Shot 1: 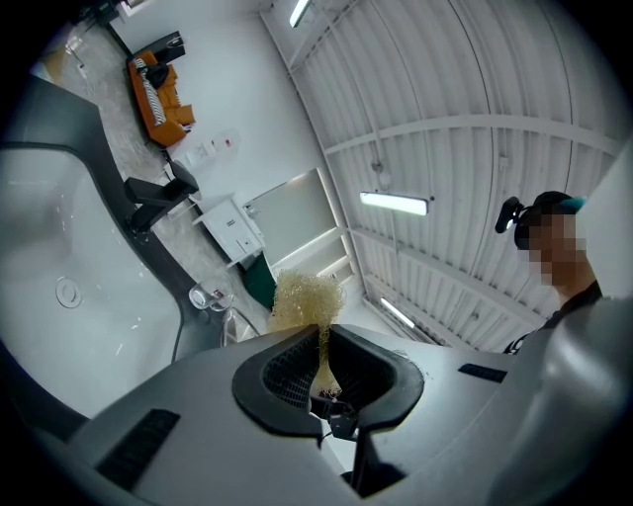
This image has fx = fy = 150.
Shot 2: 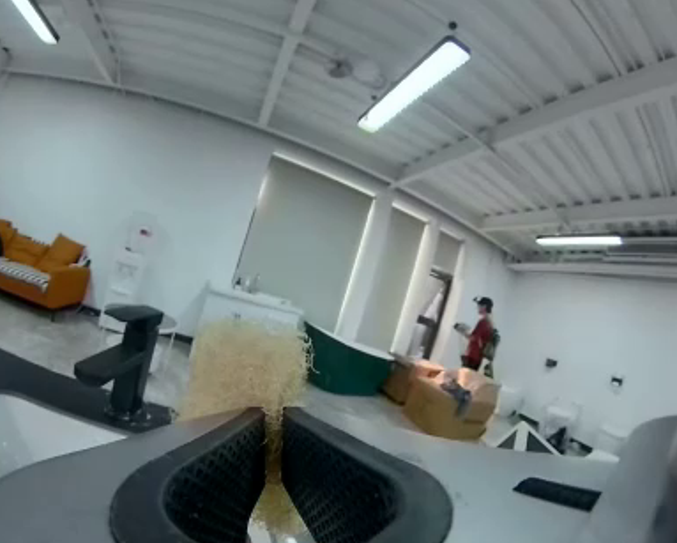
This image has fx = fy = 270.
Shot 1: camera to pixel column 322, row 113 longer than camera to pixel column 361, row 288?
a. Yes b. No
b. No
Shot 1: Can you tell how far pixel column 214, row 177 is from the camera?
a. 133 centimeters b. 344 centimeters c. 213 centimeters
c. 213 centimeters
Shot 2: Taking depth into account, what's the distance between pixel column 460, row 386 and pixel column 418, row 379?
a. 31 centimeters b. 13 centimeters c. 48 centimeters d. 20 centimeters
c. 48 centimeters
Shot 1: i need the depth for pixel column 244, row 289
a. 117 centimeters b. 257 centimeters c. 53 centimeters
b. 257 centimeters
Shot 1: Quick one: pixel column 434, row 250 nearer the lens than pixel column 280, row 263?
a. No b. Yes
b. Yes
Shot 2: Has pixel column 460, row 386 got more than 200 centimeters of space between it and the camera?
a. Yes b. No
a. Yes
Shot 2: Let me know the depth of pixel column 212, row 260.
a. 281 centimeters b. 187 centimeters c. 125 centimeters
a. 281 centimeters
